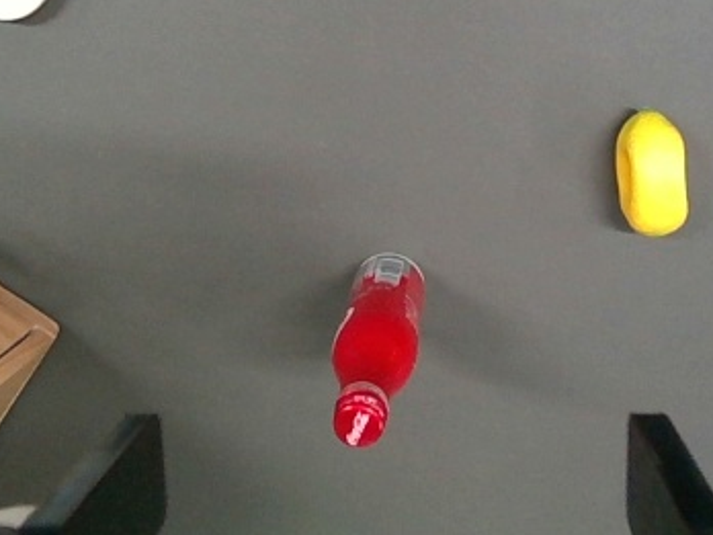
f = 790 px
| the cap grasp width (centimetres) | 2.8 |
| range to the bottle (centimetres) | 46.5 |
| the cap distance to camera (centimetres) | 42.0 |
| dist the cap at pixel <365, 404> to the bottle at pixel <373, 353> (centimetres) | 4.8 |
